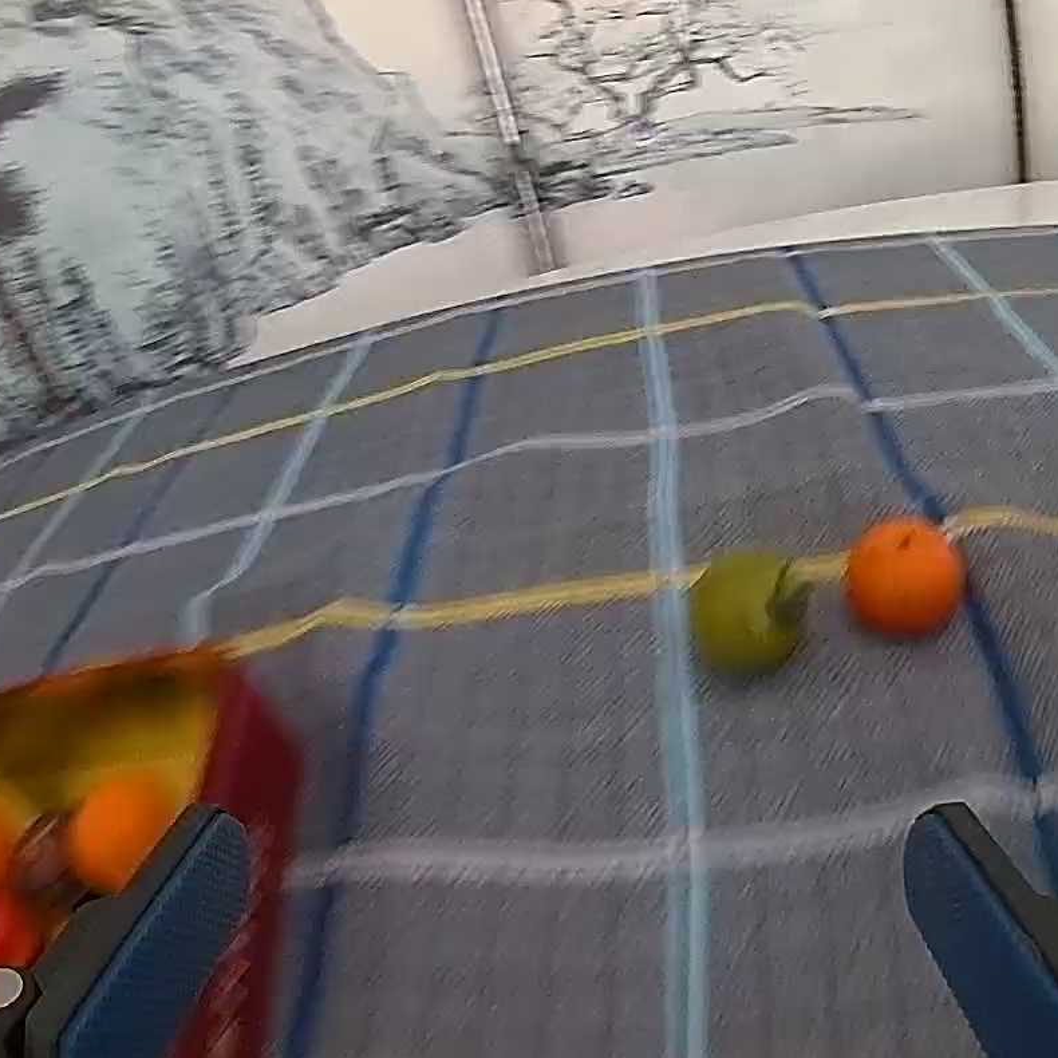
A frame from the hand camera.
Would taping a card over the left half of the image leave the green round fruit @ (x=742, y=607) mostly uncovered? Yes.
Suppose the green round fruit @ (x=742, y=607) gets nudged to the left in the picture; would it end up more centred? Yes.
If you read the photo like a line of English text, does the orange @ (x=905, y=577) come before or after the middle? After.
Scanning this image left to right, as in English, would you reach the orange @ (x=905, y=577) before or after the centre? After.
